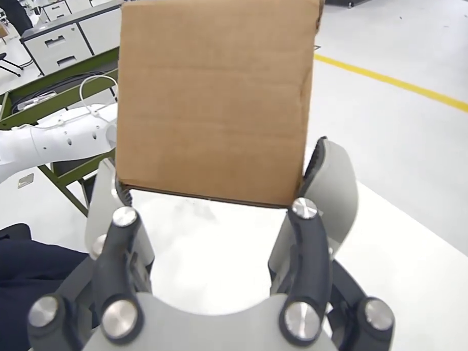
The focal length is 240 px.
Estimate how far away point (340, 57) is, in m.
2.066
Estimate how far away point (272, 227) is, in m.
0.528
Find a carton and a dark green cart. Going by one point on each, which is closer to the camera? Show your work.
Carton: pixel (215, 97), depth ≈ 9.1 cm
Dark green cart: pixel (56, 97), depth ≈ 90.5 cm
Comparison: 9.1 < 90.5
Closer to the camera: carton
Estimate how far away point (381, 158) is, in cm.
125.1
